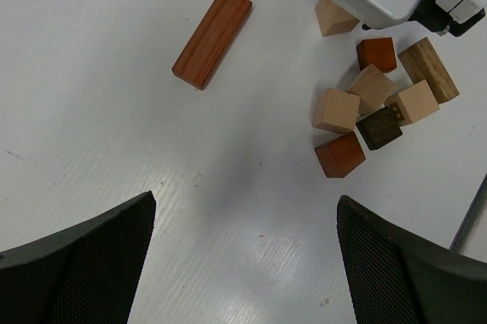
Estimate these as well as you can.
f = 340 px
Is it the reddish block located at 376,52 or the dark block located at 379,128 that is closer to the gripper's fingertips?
The dark block

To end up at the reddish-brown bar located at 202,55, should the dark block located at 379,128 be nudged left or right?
Left

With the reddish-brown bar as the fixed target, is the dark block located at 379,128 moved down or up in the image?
Up

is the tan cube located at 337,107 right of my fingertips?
Yes

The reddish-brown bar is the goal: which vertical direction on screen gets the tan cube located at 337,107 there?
Up

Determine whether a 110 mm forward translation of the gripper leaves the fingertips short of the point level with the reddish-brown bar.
Yes

